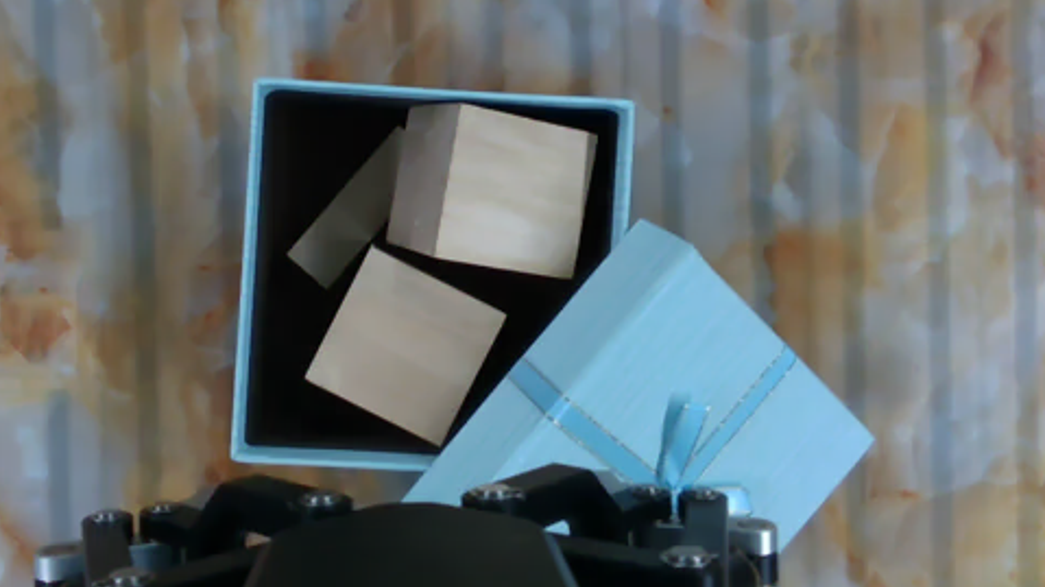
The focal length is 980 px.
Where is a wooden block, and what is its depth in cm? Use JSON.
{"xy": [398, 358], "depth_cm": 38.7}
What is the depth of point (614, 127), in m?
0.38
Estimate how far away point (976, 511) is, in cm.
44.6
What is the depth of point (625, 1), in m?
0.44
